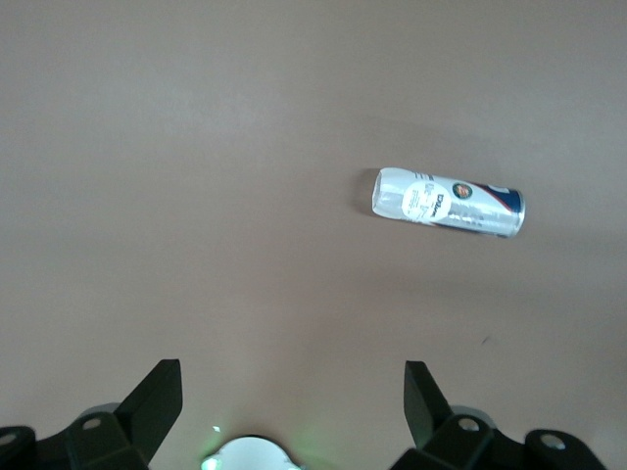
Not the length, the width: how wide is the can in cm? 6.7 cm
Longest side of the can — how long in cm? 22.3 cm
